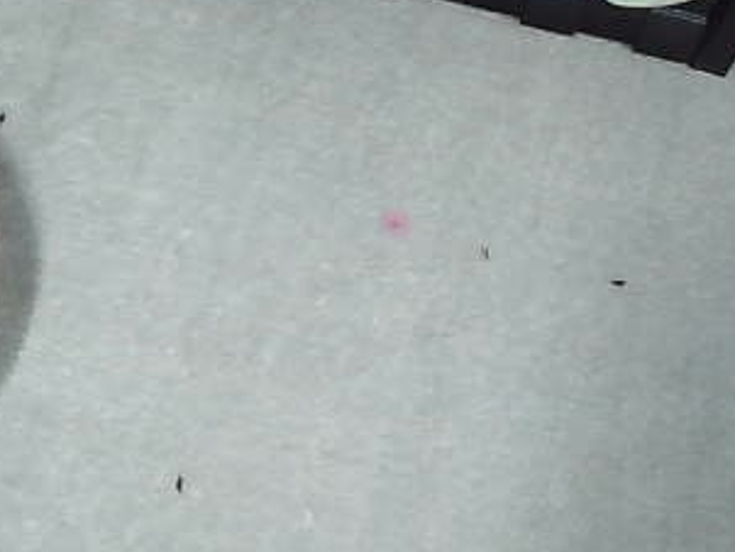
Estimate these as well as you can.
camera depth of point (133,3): 46.3 cm
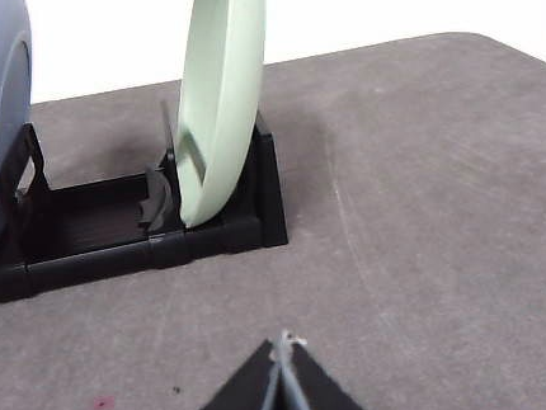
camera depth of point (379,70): 68.2 cm
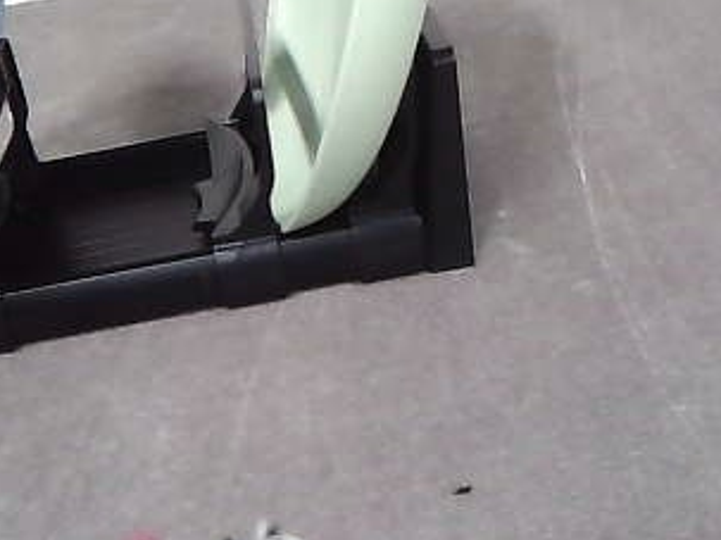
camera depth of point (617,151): 43.4 cm
